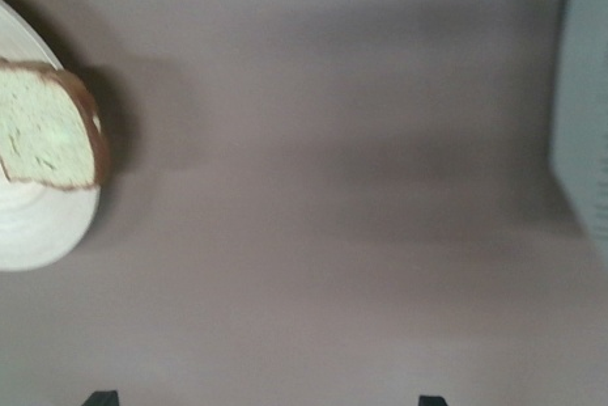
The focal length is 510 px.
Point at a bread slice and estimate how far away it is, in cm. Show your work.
Position in the image: (37, 108)
Edges: (18, 62), (71, 188)
Size in the image = √((71 − 18)² + (188 − 62)²) = 137 px
Real size ≈ 11.1 cm
Depth = focal length × real size / size in the image = 510 × 11.1 / 137 = 41.3 cm
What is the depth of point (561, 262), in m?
0.448
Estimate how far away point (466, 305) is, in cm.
49.1
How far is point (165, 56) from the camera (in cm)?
43.2
